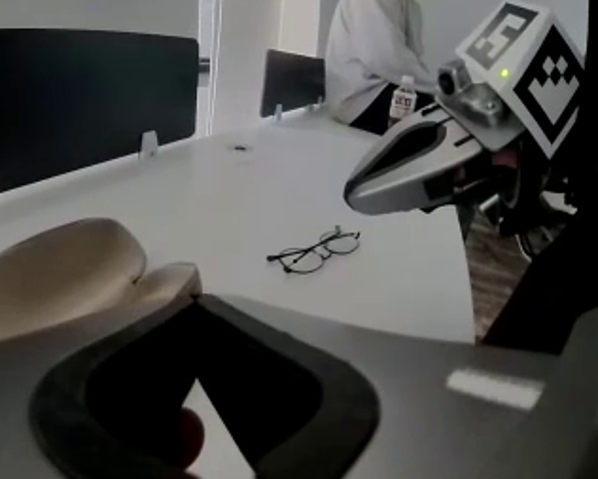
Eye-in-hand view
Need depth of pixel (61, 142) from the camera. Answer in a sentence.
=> The distance from the camera to pixel (61, 142) is 12.9 in.
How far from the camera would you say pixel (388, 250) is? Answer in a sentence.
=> Pixel (388, 250) has a depth from the camera of 16.2 in.
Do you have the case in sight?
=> yes
